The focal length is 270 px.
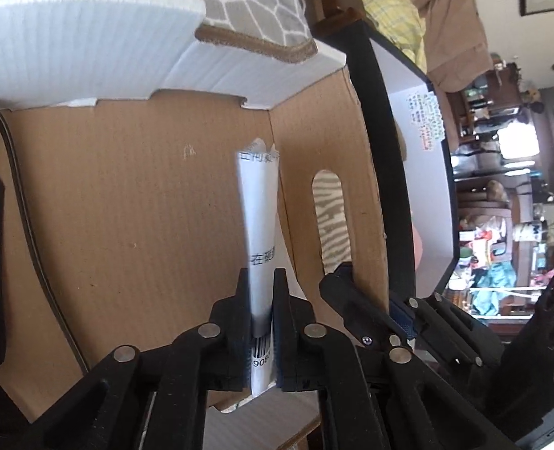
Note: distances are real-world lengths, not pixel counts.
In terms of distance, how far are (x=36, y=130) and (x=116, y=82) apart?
3.9cm

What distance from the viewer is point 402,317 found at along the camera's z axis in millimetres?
130

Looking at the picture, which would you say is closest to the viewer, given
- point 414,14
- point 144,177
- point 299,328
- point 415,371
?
point 415,371

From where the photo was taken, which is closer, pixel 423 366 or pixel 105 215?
pixel 423 366

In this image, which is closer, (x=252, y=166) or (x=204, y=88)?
(x=252, y=166)

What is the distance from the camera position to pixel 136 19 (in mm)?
55

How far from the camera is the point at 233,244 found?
5.52 inches

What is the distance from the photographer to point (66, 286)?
83 mm

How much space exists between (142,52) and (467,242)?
66.76 inches

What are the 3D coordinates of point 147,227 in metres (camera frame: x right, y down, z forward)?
(-0.055, 0.002, 0.109)

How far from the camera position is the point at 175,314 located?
0.384 feet

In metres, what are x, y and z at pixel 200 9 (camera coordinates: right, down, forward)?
(-0.022, -0.065, 0.062)

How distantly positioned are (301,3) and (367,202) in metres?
0.36

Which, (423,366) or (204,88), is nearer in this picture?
(423,366)

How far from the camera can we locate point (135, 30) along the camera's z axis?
0.06 metres

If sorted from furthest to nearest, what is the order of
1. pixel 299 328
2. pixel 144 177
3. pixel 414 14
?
pixel 414 14 → pixel 144 177 → pixel 299 328

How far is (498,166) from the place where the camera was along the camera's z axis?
9.016ft

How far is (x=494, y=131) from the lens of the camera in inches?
98.89

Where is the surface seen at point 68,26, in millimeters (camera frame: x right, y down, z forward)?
(-57, -54, 44)

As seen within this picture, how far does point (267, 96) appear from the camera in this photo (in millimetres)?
135

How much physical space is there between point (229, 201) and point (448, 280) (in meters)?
0.38

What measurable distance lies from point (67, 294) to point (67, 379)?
39 millimetres

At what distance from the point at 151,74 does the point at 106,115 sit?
28 mm
